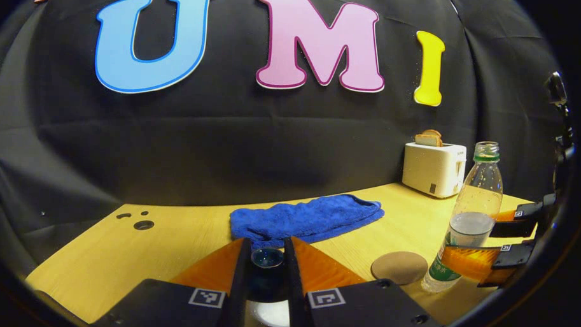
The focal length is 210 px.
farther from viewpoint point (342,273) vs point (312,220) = Point (312,220)
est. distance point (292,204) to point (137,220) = 43.5 cm
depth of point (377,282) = 7.6 cm
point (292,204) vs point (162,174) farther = Point (292,204)
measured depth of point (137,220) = 41.2 cm
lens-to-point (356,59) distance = 45.1 cm
